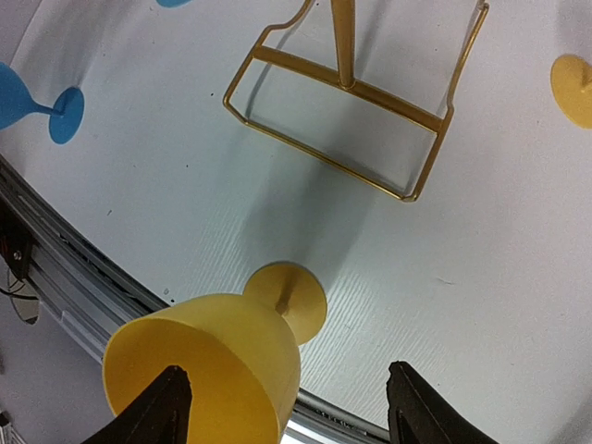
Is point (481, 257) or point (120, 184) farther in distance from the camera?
point (120, 184)

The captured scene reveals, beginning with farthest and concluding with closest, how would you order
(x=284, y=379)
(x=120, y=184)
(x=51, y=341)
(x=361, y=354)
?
(x=51, y=341) → (x=120, y=184) → (x=361, y=354) → (x=284, y=379)

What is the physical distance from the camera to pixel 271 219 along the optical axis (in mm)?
265

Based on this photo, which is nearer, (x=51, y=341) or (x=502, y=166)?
(x=502, y=166)

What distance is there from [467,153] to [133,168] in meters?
0.312

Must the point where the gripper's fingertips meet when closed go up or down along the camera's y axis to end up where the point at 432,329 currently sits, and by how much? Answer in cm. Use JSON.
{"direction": "down", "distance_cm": 3.8}

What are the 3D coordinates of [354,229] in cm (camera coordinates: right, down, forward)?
(5.2, 0.6, 25.1)

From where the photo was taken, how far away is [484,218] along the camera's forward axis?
0.226 metres

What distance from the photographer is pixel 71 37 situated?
0.321 metres

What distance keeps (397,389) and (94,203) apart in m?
0.345

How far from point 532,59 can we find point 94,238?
0.484 m

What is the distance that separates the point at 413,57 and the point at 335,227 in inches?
6.33

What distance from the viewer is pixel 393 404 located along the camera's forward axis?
0.288 feet

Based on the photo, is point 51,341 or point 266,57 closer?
point 266,57

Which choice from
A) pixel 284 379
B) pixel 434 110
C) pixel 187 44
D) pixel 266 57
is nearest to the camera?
pixel 284 379

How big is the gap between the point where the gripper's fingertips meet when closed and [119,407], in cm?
8.6

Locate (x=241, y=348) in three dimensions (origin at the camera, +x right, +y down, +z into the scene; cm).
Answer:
(-1.7, 4.5, 10.8)

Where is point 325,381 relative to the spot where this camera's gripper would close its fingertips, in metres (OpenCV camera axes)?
(0.033, 0.091, 0.168)

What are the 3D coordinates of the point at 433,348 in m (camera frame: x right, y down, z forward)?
(0.123, 0.107, 0.239)

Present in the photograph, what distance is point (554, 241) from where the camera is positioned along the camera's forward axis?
21.0 cm

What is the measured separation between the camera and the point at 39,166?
33.6 centimetres

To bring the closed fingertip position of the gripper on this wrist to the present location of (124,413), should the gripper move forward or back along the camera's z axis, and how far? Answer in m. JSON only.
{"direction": "back", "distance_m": 0.031}

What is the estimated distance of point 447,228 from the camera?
23.4 cm

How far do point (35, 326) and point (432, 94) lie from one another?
0.558 meters

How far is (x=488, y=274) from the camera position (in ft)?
0.743

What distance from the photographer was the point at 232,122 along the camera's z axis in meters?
0.270

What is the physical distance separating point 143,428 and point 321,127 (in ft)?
0.783
